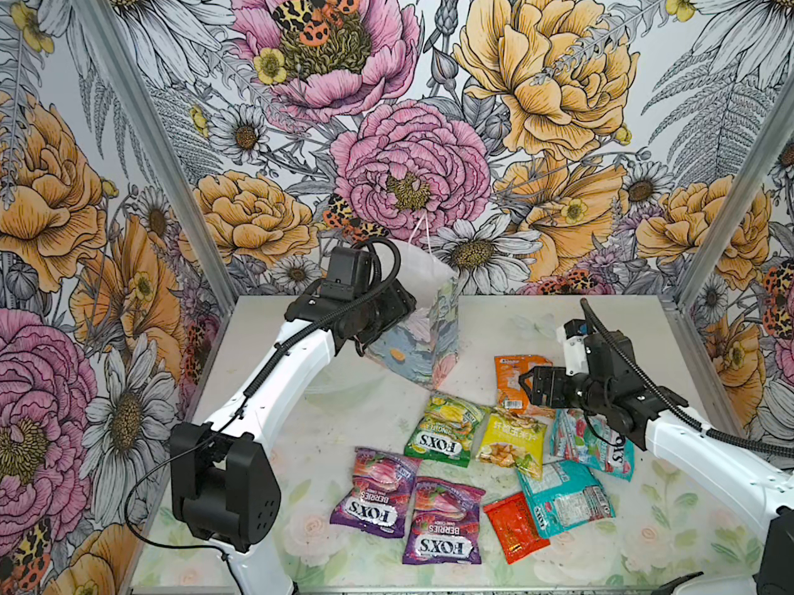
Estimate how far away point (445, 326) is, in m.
0.979
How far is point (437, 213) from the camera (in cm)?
108.2
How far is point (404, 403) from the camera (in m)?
1.034
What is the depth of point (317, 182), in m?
1.025
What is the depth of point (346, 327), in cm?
62.5
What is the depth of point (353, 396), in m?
1.044
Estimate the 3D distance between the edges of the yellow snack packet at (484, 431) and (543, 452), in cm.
12.3
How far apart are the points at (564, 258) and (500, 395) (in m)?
0.401
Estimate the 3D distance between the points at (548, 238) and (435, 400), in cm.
47.7
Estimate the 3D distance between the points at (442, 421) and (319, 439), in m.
0.261
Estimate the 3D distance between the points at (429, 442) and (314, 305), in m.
0.434
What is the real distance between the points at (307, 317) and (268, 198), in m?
0.562
